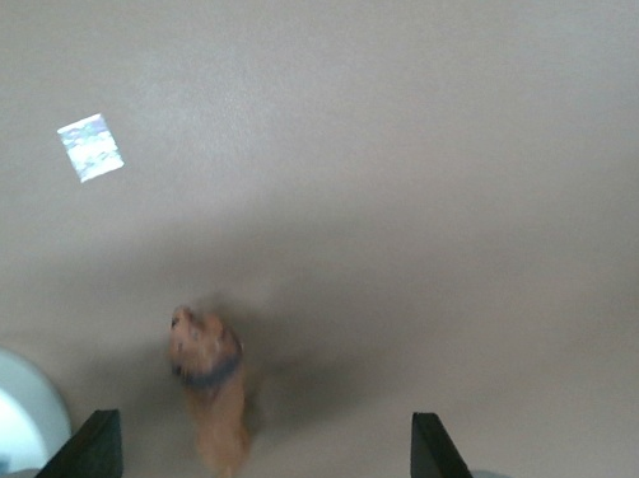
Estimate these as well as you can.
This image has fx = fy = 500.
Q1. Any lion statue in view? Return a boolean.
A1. true

